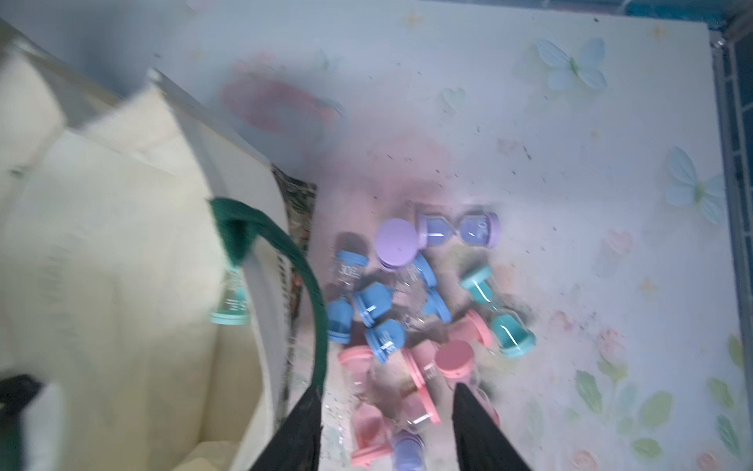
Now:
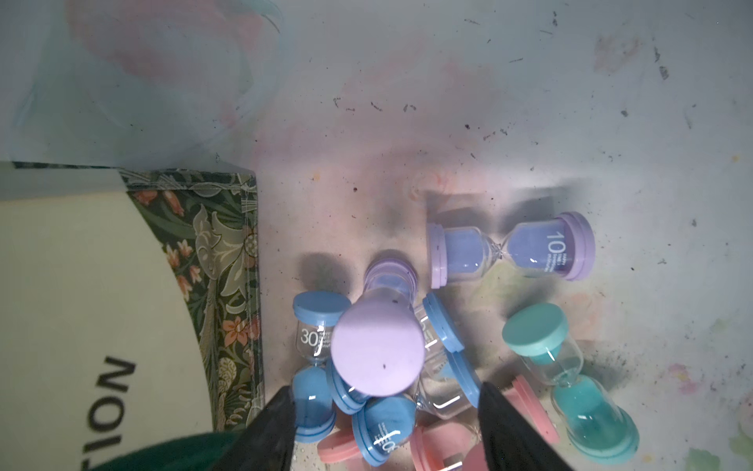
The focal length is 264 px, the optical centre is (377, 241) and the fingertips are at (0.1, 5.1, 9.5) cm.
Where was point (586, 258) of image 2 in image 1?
[497, 233]
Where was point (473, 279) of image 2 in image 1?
[441, 244]
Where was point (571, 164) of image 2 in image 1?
[491, 194]
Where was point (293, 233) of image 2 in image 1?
[334, 220]
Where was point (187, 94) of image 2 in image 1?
[285, 139]
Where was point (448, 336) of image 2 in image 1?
[428, 273]
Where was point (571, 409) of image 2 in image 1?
[498, 327]
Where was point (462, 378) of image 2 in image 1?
[437, 301]
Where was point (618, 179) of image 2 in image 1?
[515, 204]
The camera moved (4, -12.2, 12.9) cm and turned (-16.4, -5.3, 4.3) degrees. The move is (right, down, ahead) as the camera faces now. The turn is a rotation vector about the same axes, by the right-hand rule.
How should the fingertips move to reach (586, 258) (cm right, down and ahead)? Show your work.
Match in image 1: (497, 233)
Lens distortion: small
Corrected for the turn = (497, 233) rotated by (16.4, 5.3, -4.3) degrees = (532, 141)
Disparity in y = 141 − 258 = -117 px
Pixels from centre = 141 − 241 = -100 px
Depth = (focal length × move down − pixels from centre × move ahead) / disparity = (264 × (-12.2) − (-100) × 12.9) / (-117) = (-3220.8 − (-1290)) / (-117) = -1930.8 / (-117) = 16.5 cm
Right of the camera = (x − centre x) × depth / focal length = (586 − 377) × 16.5 / 264 = 13.1 cm
Down from the camera = (y − centre y) × depth / focal length = (258 − 241) × 16.5 / 264 = 1.1 cm
From the fingertips = (right, down, depth) − fingertips = (13.1, 1.1, 16.5) − (0.1, 5.1, 9.5) = (13.0, -4.0, 7.0) cm
Between the fingers? no
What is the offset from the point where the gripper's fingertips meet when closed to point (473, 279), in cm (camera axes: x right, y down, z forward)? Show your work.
Match in image 1: (441, 244)
Lens distortion: small
Corrected for the turn = (441, 244) rotated by (16.4, 5.3, -4.3) degrees = (468, 159)
Disparity in y = 159 − 279 = -120 px
Pixels from centre = 159 − 241 = -82 px
Depth = (focal length × move down − pixels from centre × move ahead) / disparity = (264 × (-12.2) − (-82) × 12.9) / (-120) = (-3220.8 − (-1057.8)) / (-120) = -2163 / (-120) = 18.0 cm
Right of the camera ≈ 6.5 cm
Down from the camera ≈ 2.4 cm
From the fingertips = (right, down, depth) − fingertips = (6.5, 2.4, 18.0) − (0.1, 5.1, 9.5) = (6.4, -2.7, 8.5) cm
Between the fingers? no
